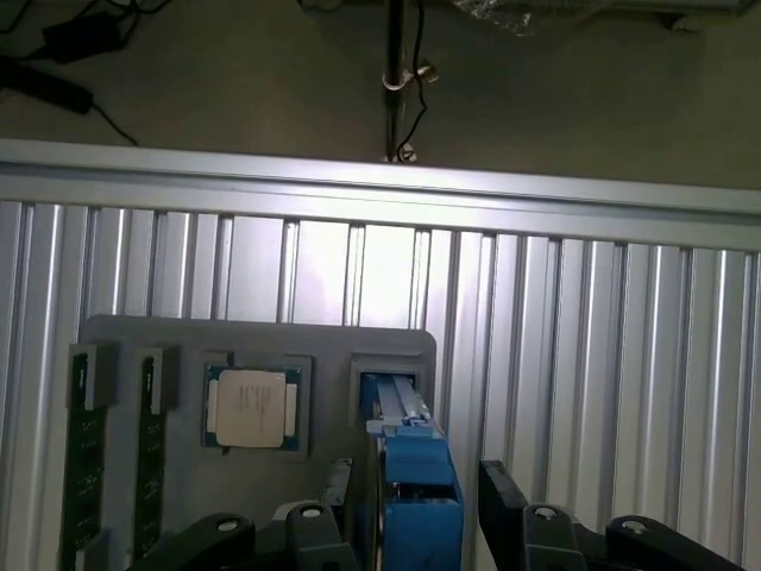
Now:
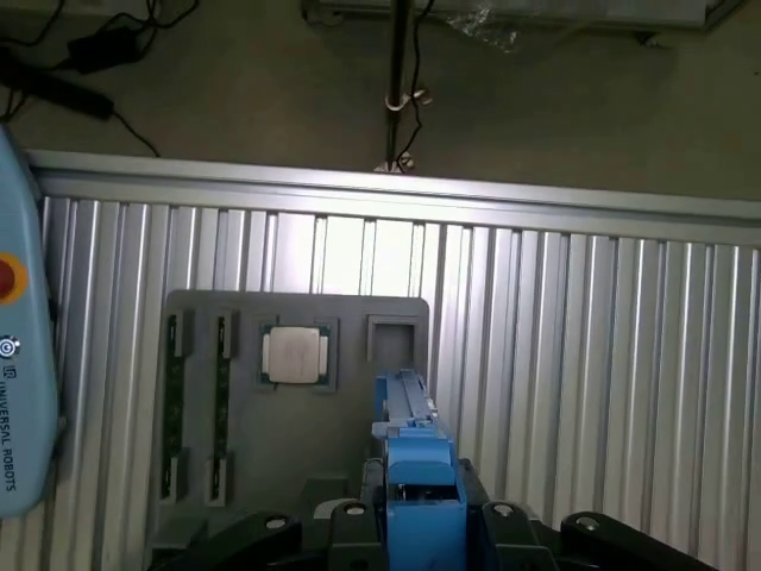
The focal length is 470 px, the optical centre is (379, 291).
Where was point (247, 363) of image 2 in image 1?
[191, 416]
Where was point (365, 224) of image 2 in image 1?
[351, 230]
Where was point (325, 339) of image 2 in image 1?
[293, 388]
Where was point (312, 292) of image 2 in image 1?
[280, 321]
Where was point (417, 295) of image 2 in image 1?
[421, 326]
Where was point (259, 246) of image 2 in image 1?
[209, 260]
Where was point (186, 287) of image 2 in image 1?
[110, 314]
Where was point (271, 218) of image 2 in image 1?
[225, 223]
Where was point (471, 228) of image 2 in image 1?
[492, 236]
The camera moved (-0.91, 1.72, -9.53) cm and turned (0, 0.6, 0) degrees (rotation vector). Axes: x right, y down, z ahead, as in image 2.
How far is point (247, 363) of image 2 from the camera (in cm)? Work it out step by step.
Match in image 1: (191, 416)
Lens distortion: small
Corrected for the turn = (191, 416) rotated by (0, -0.6, 0) degrees = (185, 417)
Parallax in x = 185 - 247 = -62 px
Pixels from centre = 185 - 379 = -194 px
Depth = (focal length * move right - pixels from centre * move ahead) / parallax = (470 * (-0.91) - (-194) * (-9.53)) / (-62) = (-427.7 - 1848.82) / (-62) = -2276.52 / (-62) = 36.7 cm
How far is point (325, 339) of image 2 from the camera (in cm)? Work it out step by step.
Match in image 1: (293, 388)
Lens distortion: small
Corrected for the turn = (293, 388) rotated by (0, -0.6, 0) degrees = (288, 388)
Parallax in y = 388 - 339 = 49 px
Pixels from centre = 388 - 291 = 97 px
Depth = (focal length * move down - pixels from centre * move ahead) / parallax = (470 * 1.72 - 97 * (-9.53)) / 49 = (808.4 - (-924.41)) / 49 = 1732.81 / 49 = 35.4 cm
